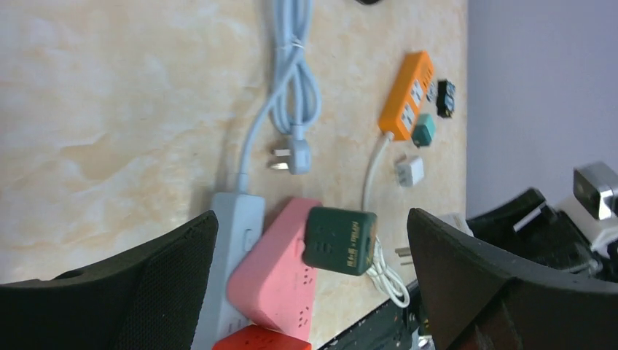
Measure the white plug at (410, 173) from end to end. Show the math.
True size: about 4.7 cm
Edge pixels: (408, 156), (412, 185)
Size in the image = sqrt((412 - 408)^2 + (185 - 156)^2) = 29 px
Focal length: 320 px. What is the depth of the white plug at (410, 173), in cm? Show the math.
Distance from the camera = focal length * true size / size in the image = 320 * 4.7 / 29 = 51.9 cm
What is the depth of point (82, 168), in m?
0.20
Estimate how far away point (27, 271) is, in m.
0.19
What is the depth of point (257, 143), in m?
0.31
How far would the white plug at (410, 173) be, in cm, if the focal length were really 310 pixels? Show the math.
Distance from the camera = focal length * true size / size in the image = 310 * 4.7 / 29 = 50.2 cm
